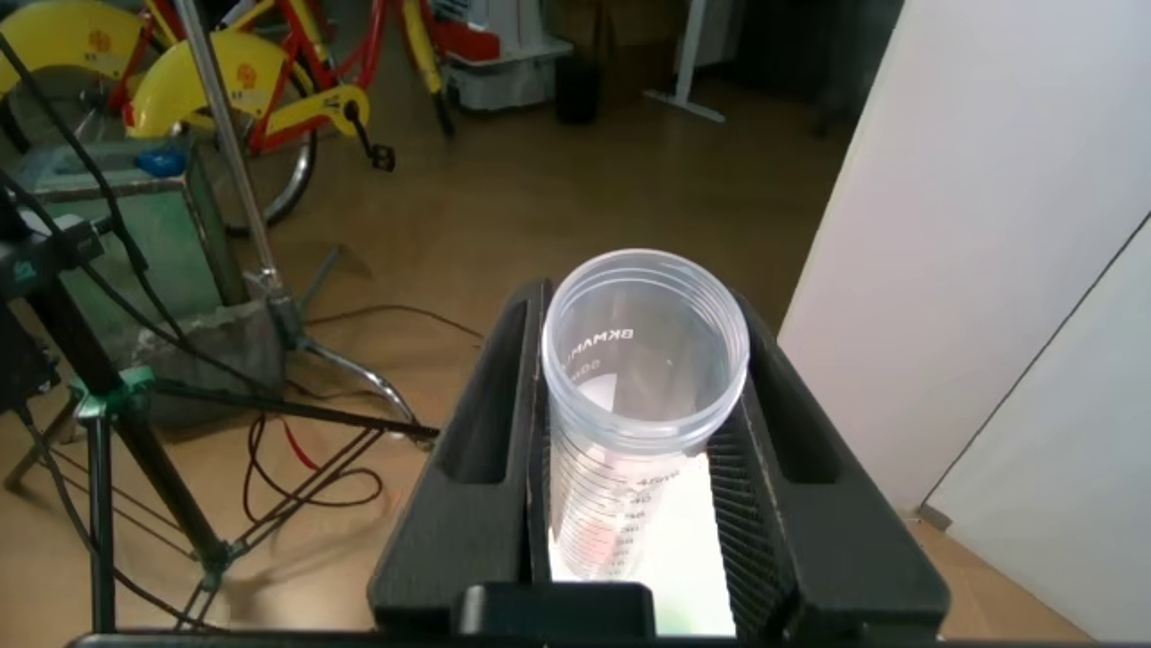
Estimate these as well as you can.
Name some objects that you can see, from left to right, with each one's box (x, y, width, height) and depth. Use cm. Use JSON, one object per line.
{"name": "black tripod", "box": [0, 191, 437, 443], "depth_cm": 57.6}
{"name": "yellow and red bicycle", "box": [0, 0, 453, 232], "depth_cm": 174.3}
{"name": "blue object", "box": [135, 148, 52, 30], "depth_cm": 119.2}
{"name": "silver metal stand", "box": [174, 0, 243, 423], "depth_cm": 131.6}
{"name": "black trash bin", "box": [556, 56, 45, 68], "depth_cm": 291.3}
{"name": "silver metal stand", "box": [644, 0, 81, 122], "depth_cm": 313.2}

